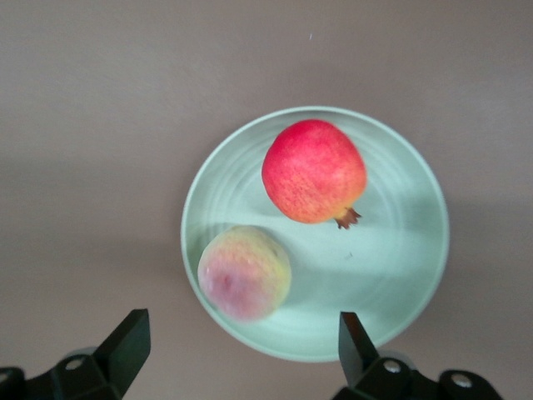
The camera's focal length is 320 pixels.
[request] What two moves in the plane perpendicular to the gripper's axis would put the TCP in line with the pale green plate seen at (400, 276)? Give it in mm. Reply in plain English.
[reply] In the end effector's frame, pointing the fingers straight at the pale green plate seen at (400, 276) calls for a shift of 132 mm to the right and 23 mm down.
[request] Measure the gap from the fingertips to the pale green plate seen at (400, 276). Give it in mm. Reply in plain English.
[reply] The gap from the gripper tips to the pale green plate seen at (400, 276) is around 182 mm.
